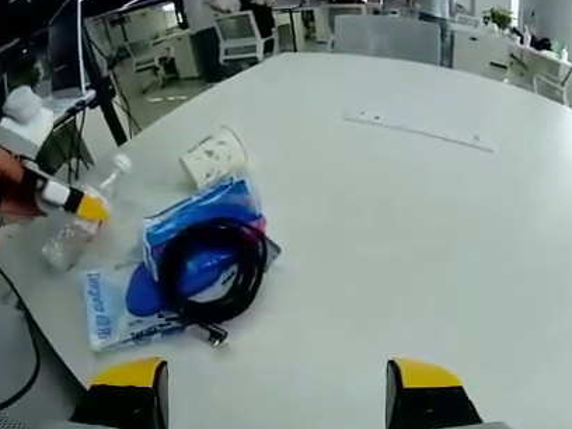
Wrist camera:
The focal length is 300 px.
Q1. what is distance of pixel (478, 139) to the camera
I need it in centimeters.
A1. 45.7 centimeters.

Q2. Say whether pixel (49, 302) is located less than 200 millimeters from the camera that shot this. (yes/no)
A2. No.

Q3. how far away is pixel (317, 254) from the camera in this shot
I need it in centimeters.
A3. 30.3 centimeters.

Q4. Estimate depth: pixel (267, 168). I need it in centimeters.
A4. 43.4 centimeters.

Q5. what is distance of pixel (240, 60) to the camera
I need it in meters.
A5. 2.719 meters.

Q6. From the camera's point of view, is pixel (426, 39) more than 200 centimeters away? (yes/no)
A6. No.

